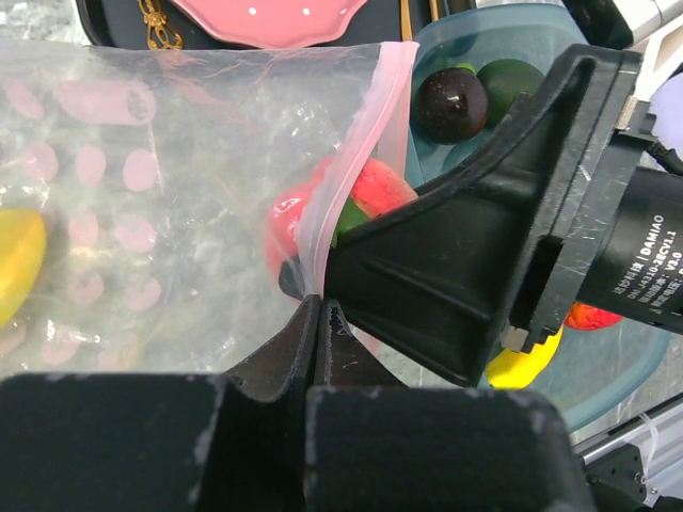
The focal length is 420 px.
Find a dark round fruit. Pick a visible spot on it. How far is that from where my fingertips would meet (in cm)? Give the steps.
Where the fingertips would meet: at (323, 308), depth ~ 14.9 cm
Dark round fruit: at (449, 101), depth ~ 34.8 cm
Forward = object depth - fingertip depth = 34.8 - 14.9 = 19.9 cm
Right of the fingertips ~ 9.8 cm
Down from the fingertips ~ -14.9 cm
Distance = sqrt(forward**2 + right**2 + down**2) = sqrt(19.9**2 + 9.8**2 + (-14.9)**2) = 26.7 cm
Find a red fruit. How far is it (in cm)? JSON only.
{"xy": [584, 317], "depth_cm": 41.0}
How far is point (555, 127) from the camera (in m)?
0.12
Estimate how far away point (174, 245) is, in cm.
31.7
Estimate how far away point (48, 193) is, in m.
0.29
